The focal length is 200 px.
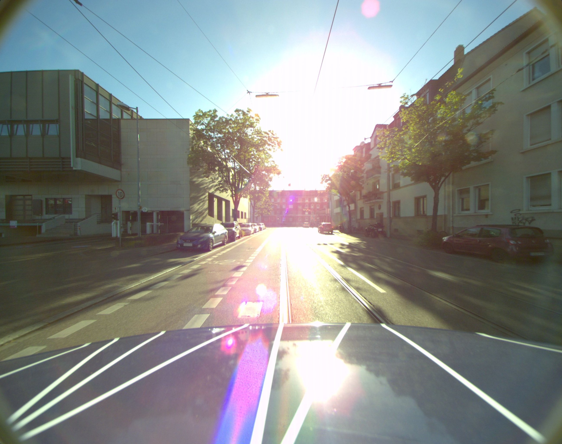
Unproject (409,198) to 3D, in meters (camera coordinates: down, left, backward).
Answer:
(-2.44, -12.18, -18.94)

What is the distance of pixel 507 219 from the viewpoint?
34.7ft

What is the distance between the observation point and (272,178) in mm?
32008

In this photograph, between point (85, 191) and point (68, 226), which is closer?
point (68, 226)

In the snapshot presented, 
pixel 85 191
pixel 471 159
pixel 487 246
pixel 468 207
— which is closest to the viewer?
pixel 487 246

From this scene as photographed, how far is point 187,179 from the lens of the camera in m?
19.5

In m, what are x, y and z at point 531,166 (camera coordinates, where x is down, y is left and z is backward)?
(-2.79, -12.06, -9.53)

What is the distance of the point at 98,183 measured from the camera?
19540 millimetres

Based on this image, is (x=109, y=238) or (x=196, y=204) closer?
(x=109, y=238)

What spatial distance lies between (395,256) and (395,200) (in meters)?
14.4

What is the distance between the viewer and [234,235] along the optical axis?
16.0 metres

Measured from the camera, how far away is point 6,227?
17111 mm

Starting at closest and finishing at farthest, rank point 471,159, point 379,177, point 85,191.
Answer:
point 471,159 → point 85,191 → point 379,177

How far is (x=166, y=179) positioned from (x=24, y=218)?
48.9ft

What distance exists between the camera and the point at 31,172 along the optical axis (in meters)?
15.9

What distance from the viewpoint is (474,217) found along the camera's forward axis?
40.9ft

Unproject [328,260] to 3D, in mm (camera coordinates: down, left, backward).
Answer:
(1562, -2016, -8606)

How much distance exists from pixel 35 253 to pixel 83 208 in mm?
12945

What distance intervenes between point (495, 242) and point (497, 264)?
2.89 feet

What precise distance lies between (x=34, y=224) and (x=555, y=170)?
34073mm

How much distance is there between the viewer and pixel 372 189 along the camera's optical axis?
87.1ft

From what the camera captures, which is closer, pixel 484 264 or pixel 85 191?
pixel 484 264

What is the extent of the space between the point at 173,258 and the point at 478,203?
705 inches
